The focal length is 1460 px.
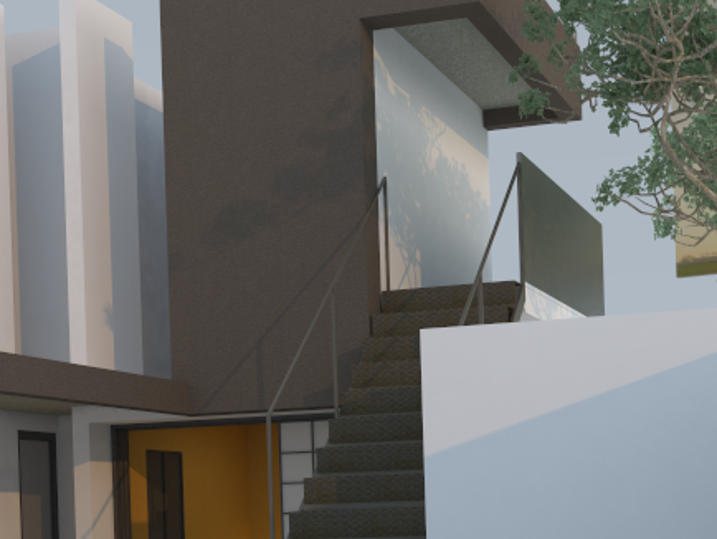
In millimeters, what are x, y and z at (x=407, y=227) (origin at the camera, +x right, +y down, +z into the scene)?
(422, -350, 12707)

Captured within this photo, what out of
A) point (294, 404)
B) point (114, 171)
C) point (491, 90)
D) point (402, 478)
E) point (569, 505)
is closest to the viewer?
point (569, 505)

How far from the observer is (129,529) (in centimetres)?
1312

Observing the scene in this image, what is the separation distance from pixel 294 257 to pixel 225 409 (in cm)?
135

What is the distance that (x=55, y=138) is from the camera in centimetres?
1424

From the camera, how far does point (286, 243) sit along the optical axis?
12.0 metres

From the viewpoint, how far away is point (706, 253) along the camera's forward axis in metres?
23.0

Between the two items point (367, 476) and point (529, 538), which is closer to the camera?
point (529, 538)

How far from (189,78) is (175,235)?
50.4 inches

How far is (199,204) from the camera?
12313mm

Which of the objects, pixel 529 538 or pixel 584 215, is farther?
pixel 584 215

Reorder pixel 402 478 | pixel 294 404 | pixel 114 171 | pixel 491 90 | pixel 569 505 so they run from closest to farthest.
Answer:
1. pixel 569 505
2. pixel 402 478
3. pixel 294 404
4. pixel 114 171
5. pixel 491 90

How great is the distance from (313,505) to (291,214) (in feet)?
9.39

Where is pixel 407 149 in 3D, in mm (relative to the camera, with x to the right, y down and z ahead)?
(427, -1008, 12884)

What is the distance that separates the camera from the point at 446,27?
12.8 metres

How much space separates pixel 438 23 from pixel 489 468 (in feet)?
16.4

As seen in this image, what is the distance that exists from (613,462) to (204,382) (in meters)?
4.44

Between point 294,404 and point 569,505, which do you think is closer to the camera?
point 569,505

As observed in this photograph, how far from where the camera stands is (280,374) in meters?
11.8

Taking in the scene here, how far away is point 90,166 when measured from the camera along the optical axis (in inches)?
523

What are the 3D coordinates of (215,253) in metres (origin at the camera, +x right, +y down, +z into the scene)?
(-1.16, -0.11, 12.19)

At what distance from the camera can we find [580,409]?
344 inches

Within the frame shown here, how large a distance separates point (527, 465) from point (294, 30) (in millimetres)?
4819
